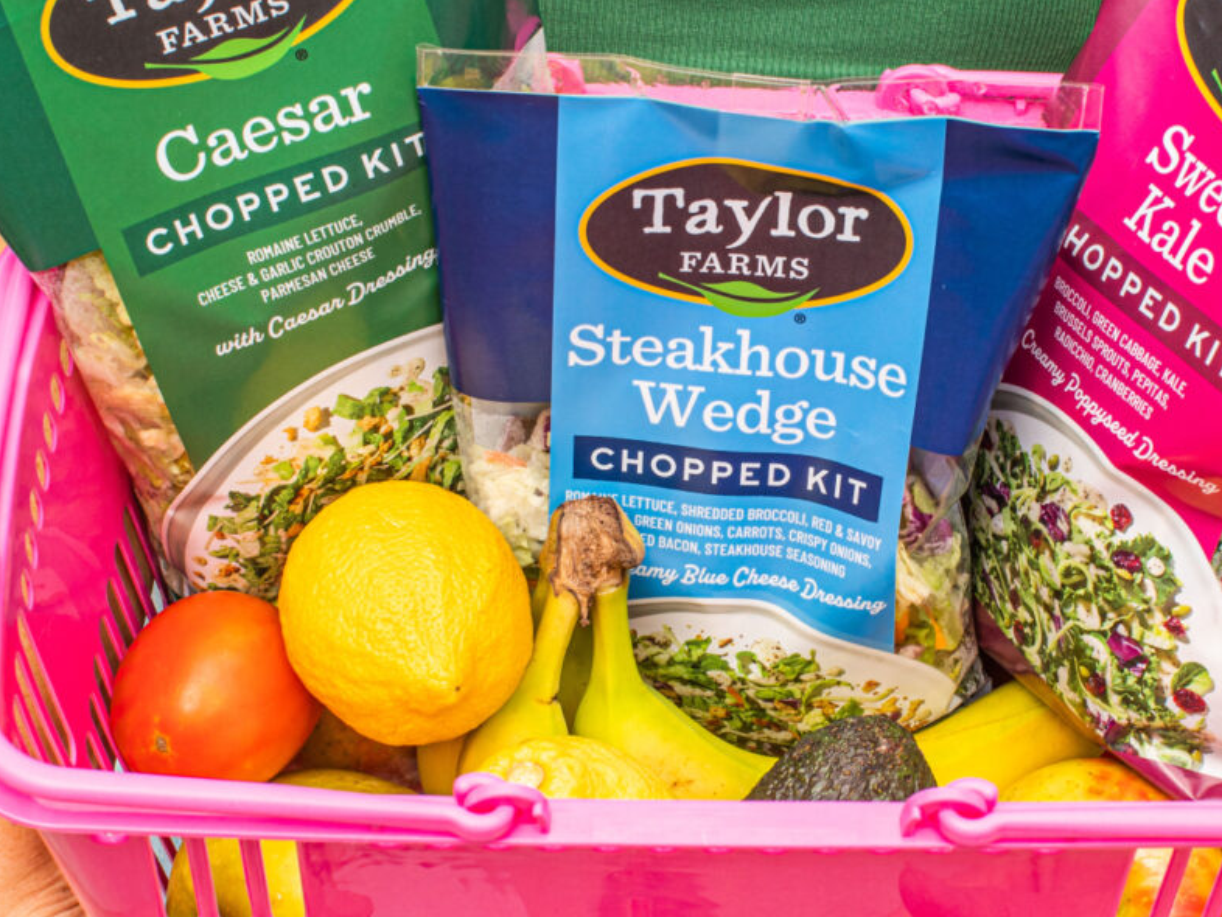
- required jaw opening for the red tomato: 6.3 centimeters.
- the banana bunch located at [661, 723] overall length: 20.3 centimeters.
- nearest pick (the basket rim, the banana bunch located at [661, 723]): The basket rim.
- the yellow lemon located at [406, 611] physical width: 7.9 centimeters.
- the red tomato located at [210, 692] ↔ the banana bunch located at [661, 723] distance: 15.5 centimeters.
